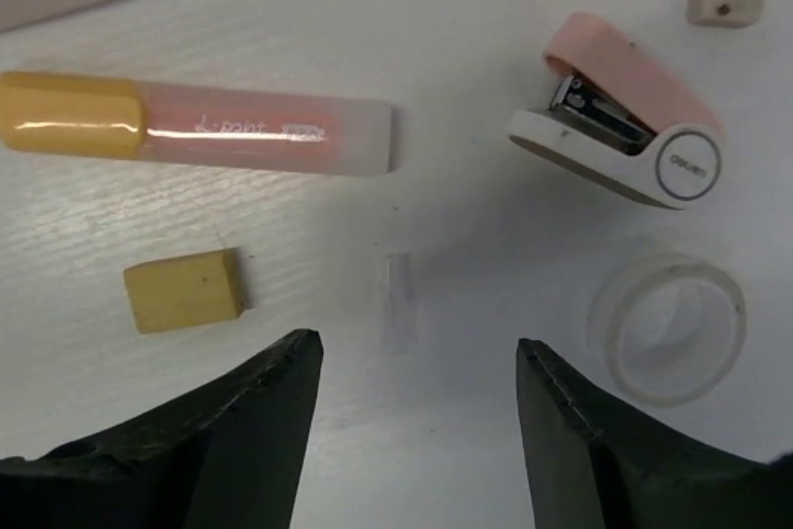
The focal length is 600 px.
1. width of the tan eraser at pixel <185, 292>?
2.2 cm
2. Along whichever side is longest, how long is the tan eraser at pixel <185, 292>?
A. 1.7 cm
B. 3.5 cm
B
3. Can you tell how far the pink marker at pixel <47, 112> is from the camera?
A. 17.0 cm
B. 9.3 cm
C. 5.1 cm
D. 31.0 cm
A
